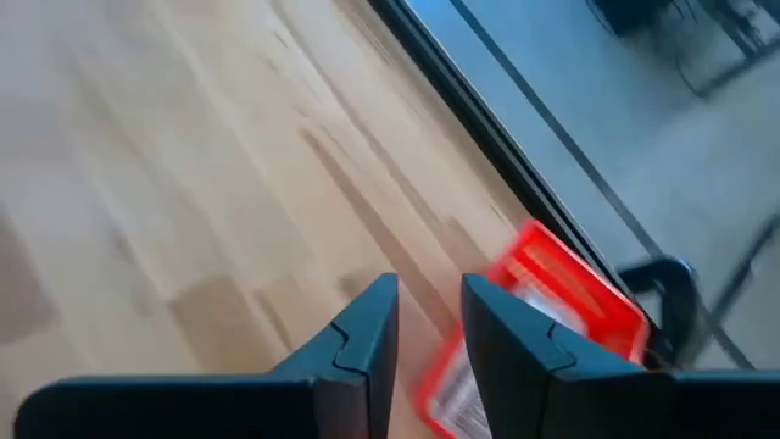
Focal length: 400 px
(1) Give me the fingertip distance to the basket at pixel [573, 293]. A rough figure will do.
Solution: 22 centimetres
